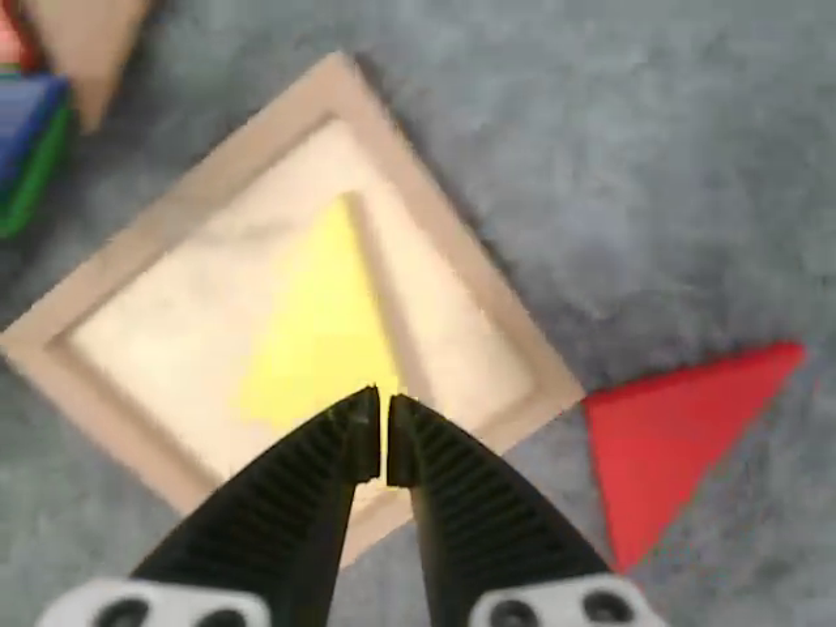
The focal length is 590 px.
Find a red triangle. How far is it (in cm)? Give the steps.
Location: (673, 426)
Edges: (621, 386), (715, 461)
Span in the image = sqrt((715 - 621)^2 + (461 - 386)^2) = 120 px
Actual span: about 3.9 cm
Depth = focal length * actual span / span in the image = 590 * 3.9 / 120 = 19.2 cm
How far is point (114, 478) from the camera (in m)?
0.187
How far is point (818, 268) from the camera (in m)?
0.181
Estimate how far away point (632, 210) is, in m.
0.172
